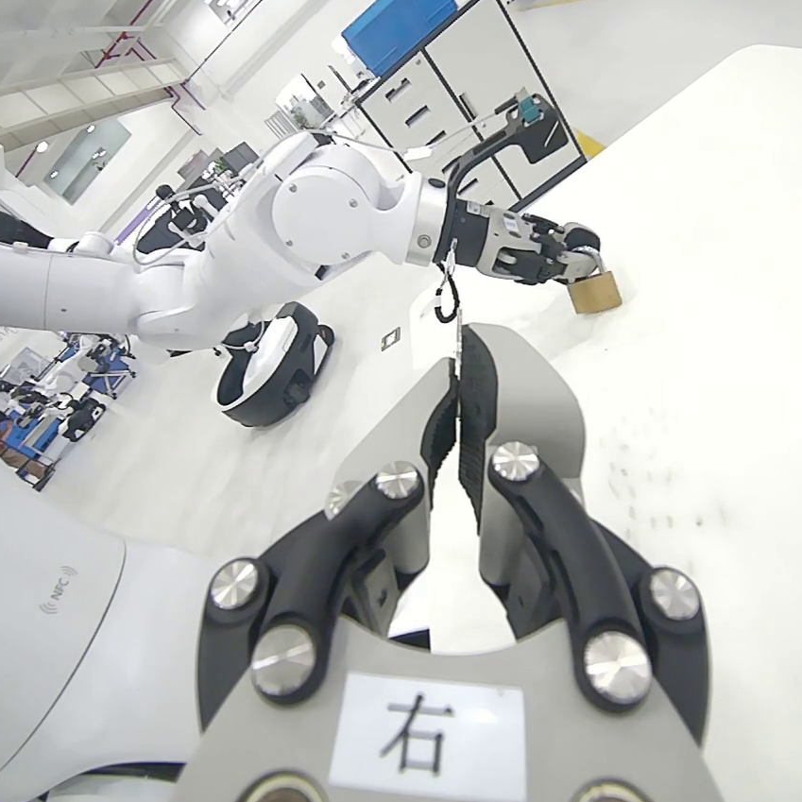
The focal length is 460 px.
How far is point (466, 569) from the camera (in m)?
0.356
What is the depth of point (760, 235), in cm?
38.0
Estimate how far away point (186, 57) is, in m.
5.387
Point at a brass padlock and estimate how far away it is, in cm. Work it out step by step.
Position in the image: (593, 293)
Endpoints: (567, 286), (611, 273)
Apparent size = sqrt((611 - 567)^2 + (286 - 273)^2) = 46 px
True size: about 4.1 cm
Depth = focal length * true size / apparent size = 460 * 4.1 / 46 = 41.0 cm
